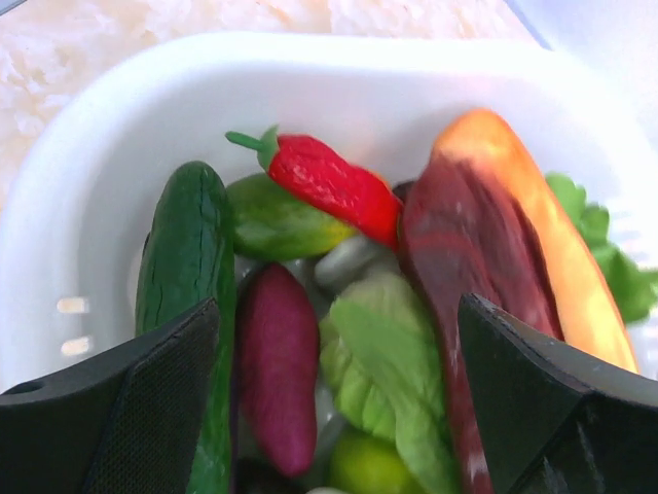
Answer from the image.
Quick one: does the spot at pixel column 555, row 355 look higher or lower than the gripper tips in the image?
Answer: The spot at pixel column 555, row 355 is lower in the image.
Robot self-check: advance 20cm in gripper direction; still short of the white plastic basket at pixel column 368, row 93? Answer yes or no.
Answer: no
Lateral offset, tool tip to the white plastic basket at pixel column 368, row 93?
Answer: In the left-right direction, the white plastic basket at pixel column 368, row 93 is displaced from the claw by 1.2cm to the right.
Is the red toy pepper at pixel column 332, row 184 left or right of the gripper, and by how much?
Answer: The arm's lateral step to align the jaws with the red toy pepper at pixel column 332, row 184 is 0.4cm to the left.
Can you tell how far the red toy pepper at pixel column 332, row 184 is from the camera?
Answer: The red toy pepper at pixel column 332, row 184 lies at roughly 21.7cm from the camera.
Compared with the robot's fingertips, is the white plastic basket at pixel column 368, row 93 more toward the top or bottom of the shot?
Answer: The white plastic basket at pixel column 368, row 93 is nearer the top of the shot than the robot's fingertips.
